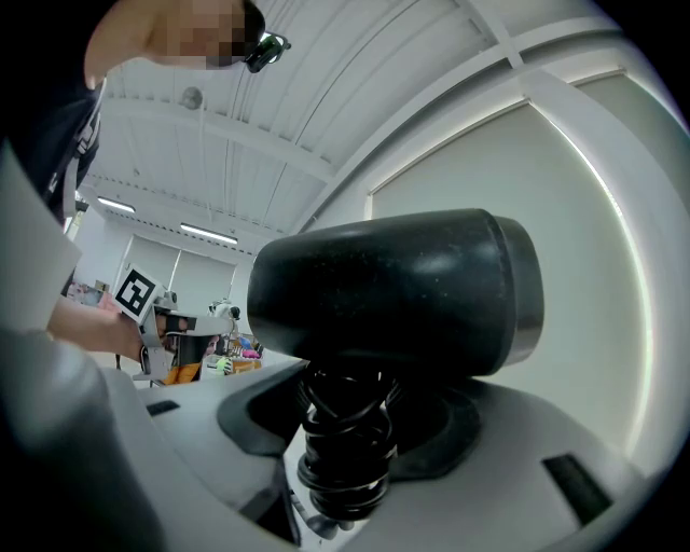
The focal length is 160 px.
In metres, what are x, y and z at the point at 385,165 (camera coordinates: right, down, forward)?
(0.346, -1.027, 1.311)

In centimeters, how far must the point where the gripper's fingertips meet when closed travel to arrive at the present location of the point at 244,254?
514.4

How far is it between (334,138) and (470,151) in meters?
1.273

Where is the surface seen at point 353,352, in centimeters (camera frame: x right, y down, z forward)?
(0.2, 3.3, 6.7)

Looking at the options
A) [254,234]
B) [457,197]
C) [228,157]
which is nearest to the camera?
[457,197]

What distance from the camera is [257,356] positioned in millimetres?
2661

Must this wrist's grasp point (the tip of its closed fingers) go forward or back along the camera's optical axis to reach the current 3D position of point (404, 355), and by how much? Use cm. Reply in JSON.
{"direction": "back", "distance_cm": 4.6}

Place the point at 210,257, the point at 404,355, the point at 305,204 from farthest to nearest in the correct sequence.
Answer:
1. the point at 210,257
2. the point at 305,204
3. the point at 404,355

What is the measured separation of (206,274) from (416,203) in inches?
199.06

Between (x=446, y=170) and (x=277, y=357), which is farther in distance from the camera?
(x=277, y=357)

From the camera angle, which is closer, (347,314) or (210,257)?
(347,314)

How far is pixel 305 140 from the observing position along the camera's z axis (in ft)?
4.611

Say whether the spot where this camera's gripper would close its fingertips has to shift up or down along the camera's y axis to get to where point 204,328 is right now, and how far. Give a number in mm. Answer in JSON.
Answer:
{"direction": "down", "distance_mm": 23}

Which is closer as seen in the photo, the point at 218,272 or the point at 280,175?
the point at 280,175

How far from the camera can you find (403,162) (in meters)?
1.245

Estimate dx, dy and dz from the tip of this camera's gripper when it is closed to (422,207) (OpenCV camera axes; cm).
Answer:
(54.2, -55.2, 95.5)

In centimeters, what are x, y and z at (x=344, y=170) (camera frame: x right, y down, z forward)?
(-3.6, -112.7, 155.2)

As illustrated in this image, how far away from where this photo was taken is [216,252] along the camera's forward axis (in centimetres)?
379.5

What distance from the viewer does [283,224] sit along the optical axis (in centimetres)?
291.8

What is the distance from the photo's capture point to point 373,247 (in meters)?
0.064

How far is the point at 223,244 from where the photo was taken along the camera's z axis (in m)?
3.760

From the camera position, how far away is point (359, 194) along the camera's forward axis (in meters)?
1.570

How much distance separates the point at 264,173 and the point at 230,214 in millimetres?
1393

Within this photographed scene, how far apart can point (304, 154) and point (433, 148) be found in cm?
130.0

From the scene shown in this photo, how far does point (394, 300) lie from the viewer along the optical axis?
0.191 feet

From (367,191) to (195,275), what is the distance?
475.2cm

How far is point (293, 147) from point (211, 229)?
2.611 meters
